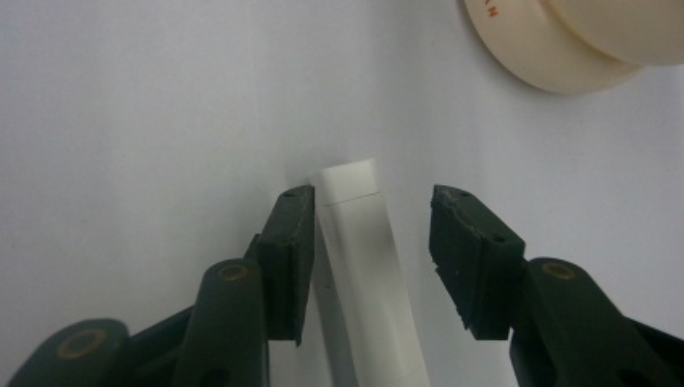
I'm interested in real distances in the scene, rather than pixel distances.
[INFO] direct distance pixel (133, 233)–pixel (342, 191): 68 millimetres
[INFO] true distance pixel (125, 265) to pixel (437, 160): 119 millimetres
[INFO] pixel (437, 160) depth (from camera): 144 millimetres
